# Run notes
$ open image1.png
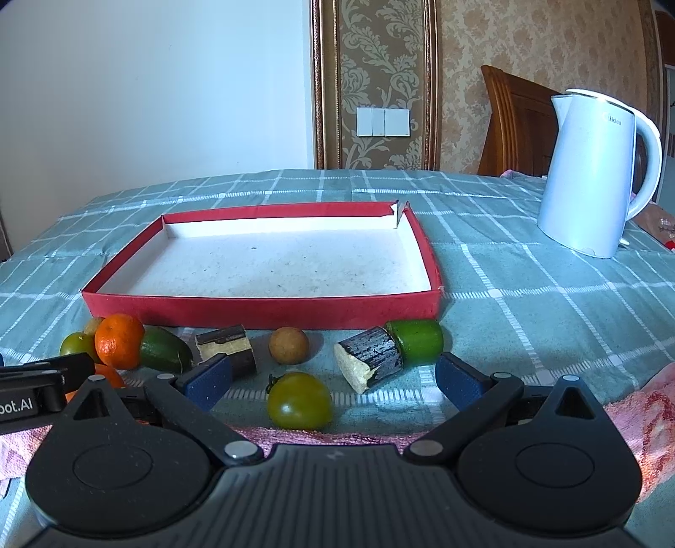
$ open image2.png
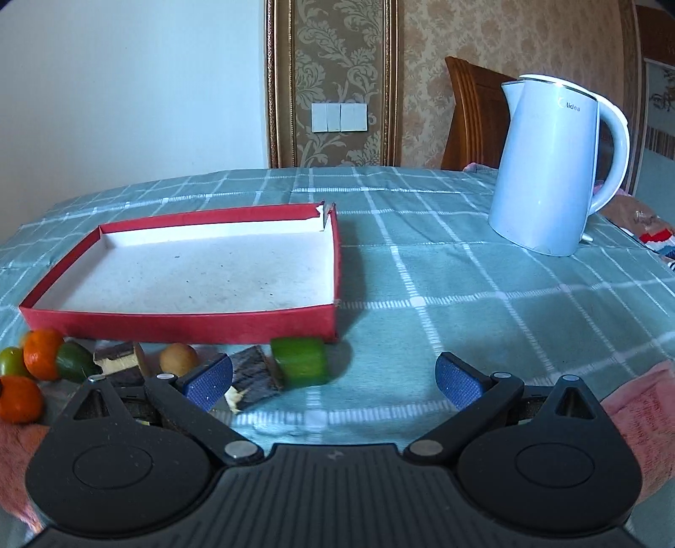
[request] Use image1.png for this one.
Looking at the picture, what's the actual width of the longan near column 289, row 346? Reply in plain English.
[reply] The longan near column 289, row 346 is approximately 0.027 metres in width.
